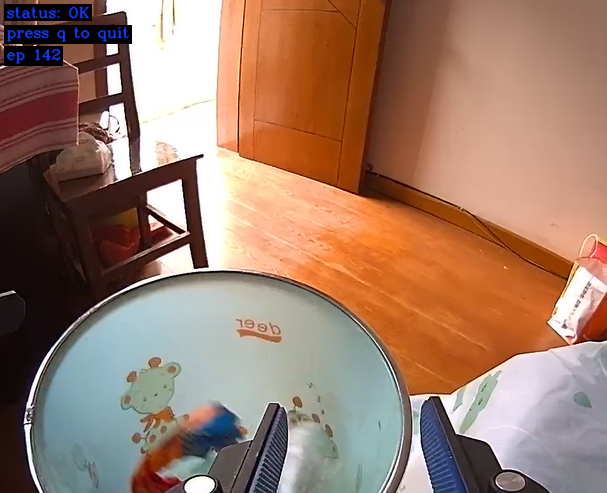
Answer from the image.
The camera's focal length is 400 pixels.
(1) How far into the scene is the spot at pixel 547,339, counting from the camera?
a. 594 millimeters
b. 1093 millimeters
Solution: b
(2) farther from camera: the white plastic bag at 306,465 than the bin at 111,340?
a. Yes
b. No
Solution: a
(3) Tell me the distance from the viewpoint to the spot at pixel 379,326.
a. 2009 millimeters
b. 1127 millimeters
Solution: b
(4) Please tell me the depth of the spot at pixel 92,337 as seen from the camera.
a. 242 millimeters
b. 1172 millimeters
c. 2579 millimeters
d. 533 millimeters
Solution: a
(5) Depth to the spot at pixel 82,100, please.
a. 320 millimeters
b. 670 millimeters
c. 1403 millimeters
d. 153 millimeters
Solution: c
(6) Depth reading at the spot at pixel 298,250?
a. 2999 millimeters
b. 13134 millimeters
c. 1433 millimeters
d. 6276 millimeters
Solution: c
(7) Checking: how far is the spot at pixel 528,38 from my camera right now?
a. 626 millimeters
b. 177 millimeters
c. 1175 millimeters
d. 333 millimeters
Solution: c
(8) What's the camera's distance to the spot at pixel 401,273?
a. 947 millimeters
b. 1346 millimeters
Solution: b
